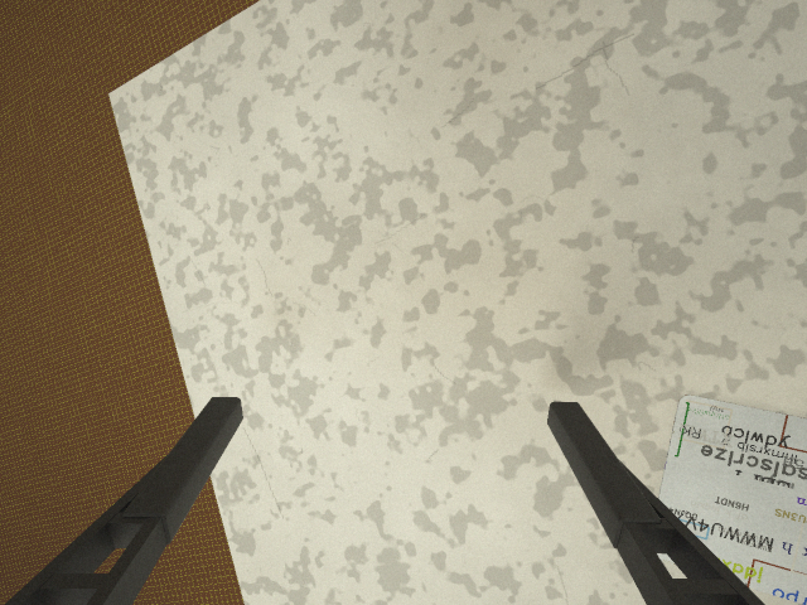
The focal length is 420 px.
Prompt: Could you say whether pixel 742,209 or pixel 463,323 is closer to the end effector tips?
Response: pixel 463,323

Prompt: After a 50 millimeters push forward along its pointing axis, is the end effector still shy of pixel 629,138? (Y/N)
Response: N

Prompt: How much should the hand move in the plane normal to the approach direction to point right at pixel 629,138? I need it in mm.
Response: 75 millimeters right and 78 millimeters up

